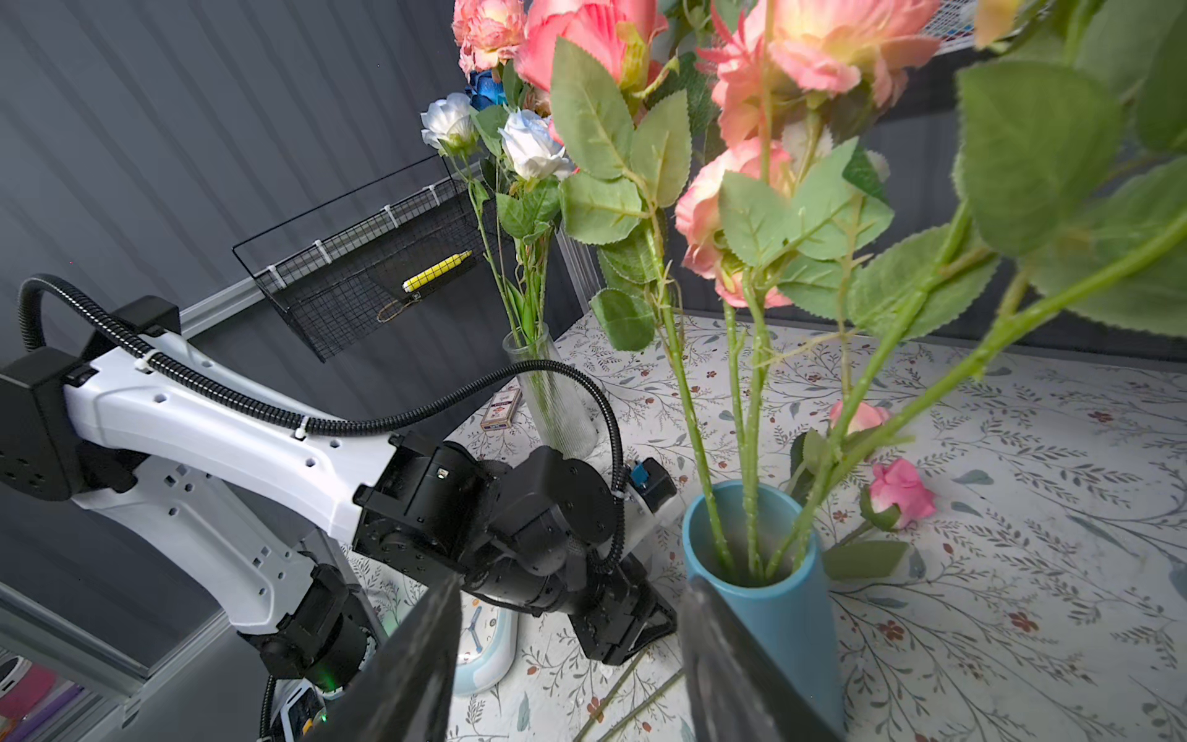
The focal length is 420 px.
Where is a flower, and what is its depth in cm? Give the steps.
Pixel: (533, 150)
Edge pixels: (514, 112), (548, 176)
Span in the image = sqrt((548 - 514)^2 + (176 - 112)^2) = 72 px
True span: about 6.7 cm
Distance = focal length * true span / span in the image = 420 * 6.7 / 72 = 39.1 cm
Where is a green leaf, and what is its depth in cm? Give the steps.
Pixel: (1040, 117)
Edge pixels: (1038, 62), (1045, 242)
Span in the image = sqrt((1045 - 1038)^2 + (242 - 62)^2) = 180 px
True span: about 4.2 cm
Distance = focal length * true span / span in the image = 420 * 4.2 / 180 = 9.8 cm
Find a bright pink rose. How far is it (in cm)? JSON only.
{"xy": [896, 488], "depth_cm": 39.1}
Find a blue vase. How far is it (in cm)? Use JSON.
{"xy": [785, 611], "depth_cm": 21.0}
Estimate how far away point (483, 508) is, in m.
0.30
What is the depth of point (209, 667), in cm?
58.1
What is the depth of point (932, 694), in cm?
31.3
